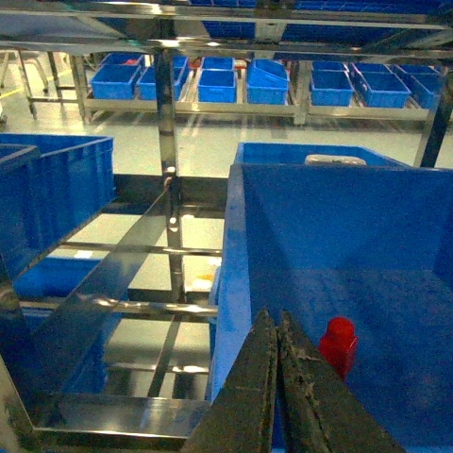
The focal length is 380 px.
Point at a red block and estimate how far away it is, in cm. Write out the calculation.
Location: (338, 344)
Edge pixels: (321, 338), (355, 353)
Span in pixels = sqrt((355 - 321)^2 + (353 - 338)^2) = 37 px
Physical span: about 3.7 cm
Depth = focal length * physical span / span in pixels = 380 * 3.7 / 37 = 38.0 cm
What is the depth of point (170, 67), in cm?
87.3
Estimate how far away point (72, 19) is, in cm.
46.6
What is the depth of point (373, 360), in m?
0.418
